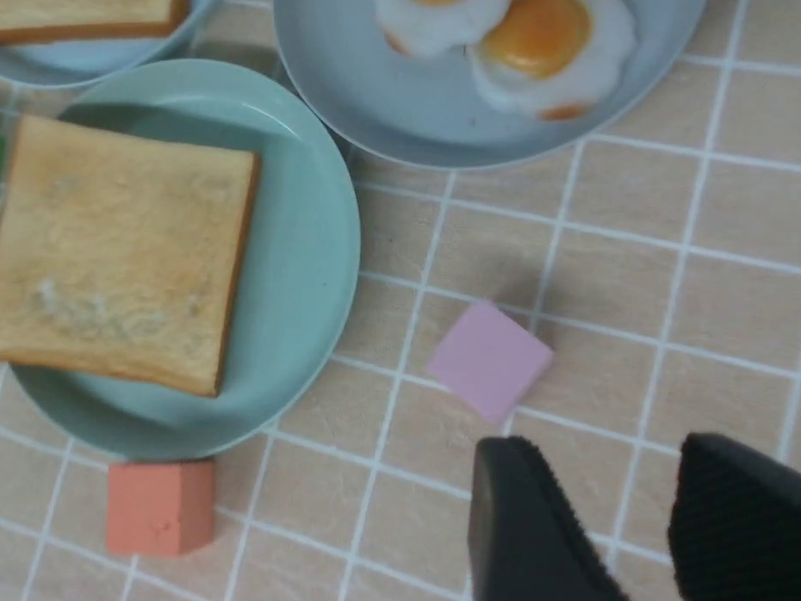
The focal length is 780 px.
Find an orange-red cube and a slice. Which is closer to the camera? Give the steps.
Orange-red cube: pixel (160, 512), depth ≈ 32.6 cm
Slice: pixel (126, 215), depth ≈ 36.1 cm
Depths: 32.6 < 36.1
Closer: orange-red cube
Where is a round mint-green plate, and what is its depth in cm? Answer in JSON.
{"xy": [199, 102], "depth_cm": 38.7}
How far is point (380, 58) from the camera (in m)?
0.36
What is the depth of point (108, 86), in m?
0.39
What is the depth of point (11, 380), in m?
0.40
